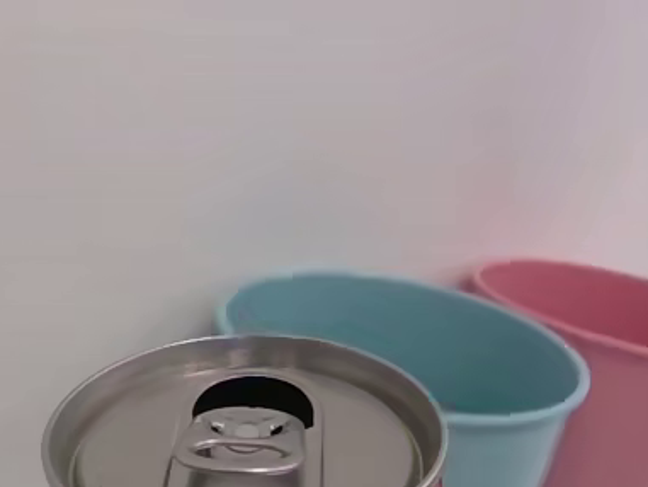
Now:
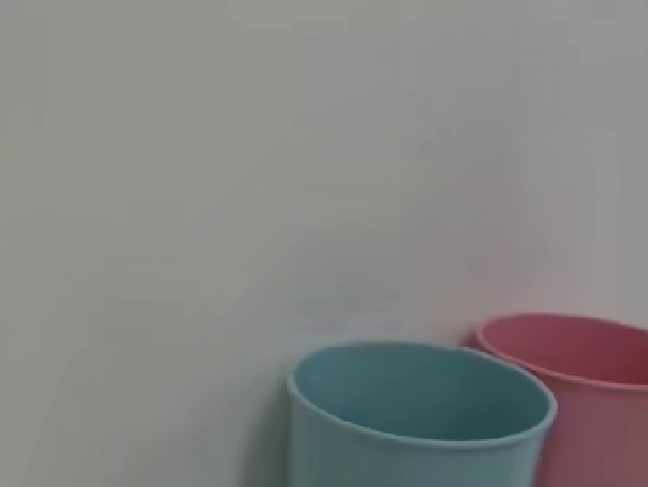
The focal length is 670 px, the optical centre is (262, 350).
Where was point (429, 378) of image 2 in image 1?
[413, 326]
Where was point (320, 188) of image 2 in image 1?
[289, 43]
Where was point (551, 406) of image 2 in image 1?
[583, 374]
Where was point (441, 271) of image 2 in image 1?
[440, 189]
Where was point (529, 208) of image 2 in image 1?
[557, 121]
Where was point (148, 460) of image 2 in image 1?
[21, 405]
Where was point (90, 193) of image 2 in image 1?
out of view
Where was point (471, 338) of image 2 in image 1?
[468, 280]
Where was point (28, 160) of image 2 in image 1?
out of view
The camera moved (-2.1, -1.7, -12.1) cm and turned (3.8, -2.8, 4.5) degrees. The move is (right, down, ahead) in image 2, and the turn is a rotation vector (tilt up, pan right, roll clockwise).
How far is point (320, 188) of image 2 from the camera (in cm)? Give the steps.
Match in image 1: (289, 43)
Lens distortion: small
Corrected for the turn = (289, 43) rotated by (-3.8, 2.8, -4.5) degrees = (299, 92)
Parallax in y = 92 − 188 = -96 px
Pixels from centre = 92 − 350 = -258 px
Depth = (focal length × move down − pixels from centre × move ahead) ÷ parallax = (670 × (-1.7) − (-258) × (-12.1)) ÷ (-96) = (-1139 − 3121.8) ÷ (-96) = -4260.8 ÷ (-96) = 44.4 cm
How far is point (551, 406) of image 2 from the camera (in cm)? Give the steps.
Match in image 1: (583, 374)
Lens distortion: small
Corrected for the turn = (583, 374) rotated by (-3.8, 2.8, -4.5) degrees = (628, 392)
Parallax in x = 628 − 551 = 77 px
Pixels from centre = 628 − 262 = 366 px
Depth = (focal length × move right − pixels from centre × move ahead) ÷ parallax = (670 × (-2.1) − 366 × (-12.1)) ÷ 77 = (-1407 − (-4428.6)) ÷ 77 = 3021.6 ÷ 77 = 39.2 cm
